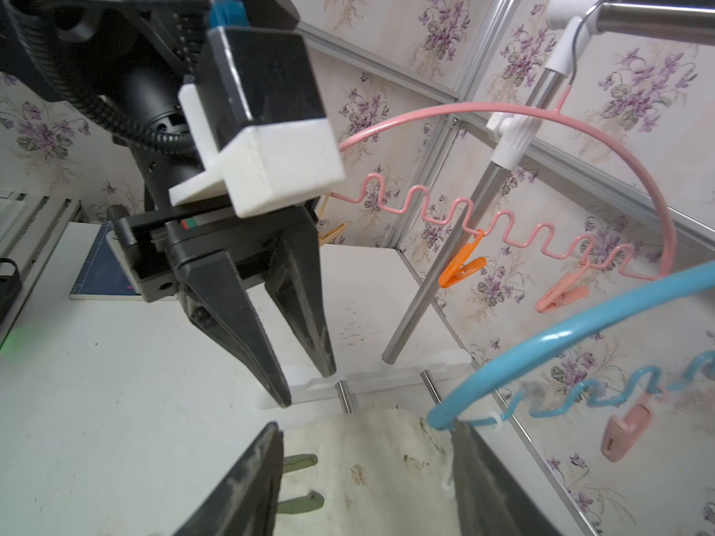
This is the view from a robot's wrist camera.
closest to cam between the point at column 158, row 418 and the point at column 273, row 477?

the point at column 273, row 477

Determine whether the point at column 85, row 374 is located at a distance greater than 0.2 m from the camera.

yes

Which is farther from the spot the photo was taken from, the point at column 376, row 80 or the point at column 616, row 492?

the point at column 376, row 80

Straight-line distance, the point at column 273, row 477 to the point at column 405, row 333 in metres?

0.367 m

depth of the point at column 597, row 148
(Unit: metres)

0.494 m

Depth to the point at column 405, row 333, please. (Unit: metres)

0.440 m

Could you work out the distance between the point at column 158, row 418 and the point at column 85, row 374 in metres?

0.103 m

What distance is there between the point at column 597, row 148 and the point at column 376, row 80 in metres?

0.437 m

